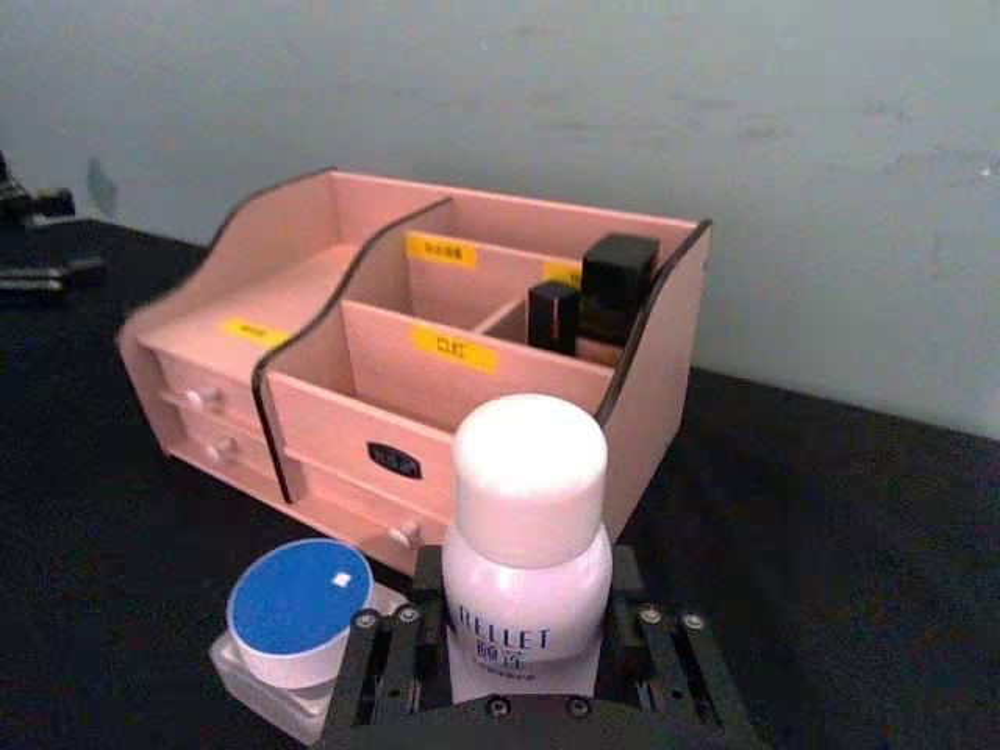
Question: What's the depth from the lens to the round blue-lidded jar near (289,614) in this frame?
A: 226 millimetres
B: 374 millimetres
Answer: A: 226 millimetres

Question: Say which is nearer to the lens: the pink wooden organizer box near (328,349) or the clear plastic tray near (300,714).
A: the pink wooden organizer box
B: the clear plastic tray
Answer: B: the clear plastic tray

